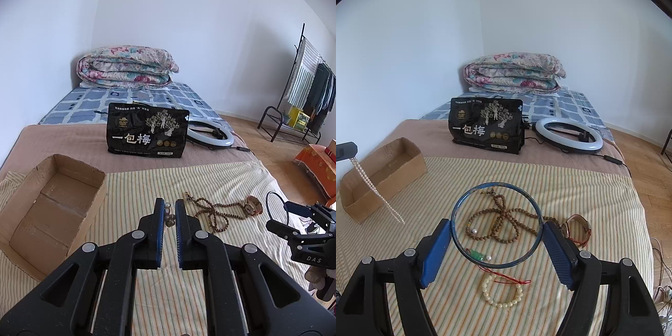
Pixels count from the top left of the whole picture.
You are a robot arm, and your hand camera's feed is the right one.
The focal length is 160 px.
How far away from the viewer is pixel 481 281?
0.648ft

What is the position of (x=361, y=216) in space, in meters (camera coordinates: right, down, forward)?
(-0.343, 0.111, 0.252)

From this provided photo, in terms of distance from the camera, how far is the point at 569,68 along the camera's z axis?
1.226m

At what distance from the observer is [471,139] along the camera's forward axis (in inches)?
18.93

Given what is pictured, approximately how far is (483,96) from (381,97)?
2.275 feet

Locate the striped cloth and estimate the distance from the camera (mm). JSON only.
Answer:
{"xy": [572, 191], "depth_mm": 331}

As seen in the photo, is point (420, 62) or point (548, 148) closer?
point (548, 148)

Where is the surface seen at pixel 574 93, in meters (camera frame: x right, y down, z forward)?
(0.660, -0.710, 1.271)

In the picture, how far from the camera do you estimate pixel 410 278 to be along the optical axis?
0.048 m

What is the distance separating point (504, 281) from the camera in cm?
19.8

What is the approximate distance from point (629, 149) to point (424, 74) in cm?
170.1

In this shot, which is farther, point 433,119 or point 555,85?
point 555,85

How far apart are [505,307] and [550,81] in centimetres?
121.2

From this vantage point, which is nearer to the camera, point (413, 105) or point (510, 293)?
point (510, 293)

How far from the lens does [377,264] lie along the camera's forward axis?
5.3cm

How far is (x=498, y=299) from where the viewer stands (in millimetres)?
175

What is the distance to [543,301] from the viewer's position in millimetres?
169

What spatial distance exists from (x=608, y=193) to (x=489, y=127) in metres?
0.364
